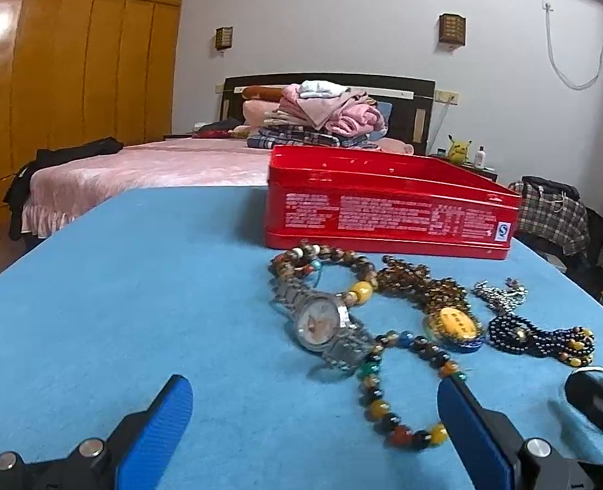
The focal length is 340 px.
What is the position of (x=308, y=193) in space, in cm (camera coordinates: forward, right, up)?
(26.7, 0.5, 4.1)

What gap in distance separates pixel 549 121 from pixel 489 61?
593 millimetres

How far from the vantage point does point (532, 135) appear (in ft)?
6.25

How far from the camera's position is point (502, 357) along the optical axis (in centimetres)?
15.8

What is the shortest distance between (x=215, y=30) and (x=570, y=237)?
3593 millimetres

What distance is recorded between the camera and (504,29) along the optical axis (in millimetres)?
1754

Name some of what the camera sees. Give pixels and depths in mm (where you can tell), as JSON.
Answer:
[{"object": "single red tin", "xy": [384, 216], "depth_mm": 277}, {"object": "multicoloured bead bracelet", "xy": [396, 386]}]

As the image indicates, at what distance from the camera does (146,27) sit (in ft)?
9.18

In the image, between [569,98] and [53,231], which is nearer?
[53,231]

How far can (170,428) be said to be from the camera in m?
0.09

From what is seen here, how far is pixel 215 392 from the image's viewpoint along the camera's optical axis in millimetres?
131

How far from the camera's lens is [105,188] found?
881mm

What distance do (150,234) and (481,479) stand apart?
0.32 m

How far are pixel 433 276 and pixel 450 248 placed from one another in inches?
2.18

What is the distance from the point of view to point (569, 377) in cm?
11.7

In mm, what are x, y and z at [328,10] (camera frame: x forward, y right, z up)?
(2365, 200, 2006)

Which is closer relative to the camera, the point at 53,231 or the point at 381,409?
the point at 381,409

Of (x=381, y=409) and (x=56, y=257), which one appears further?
(x=56, y=257)
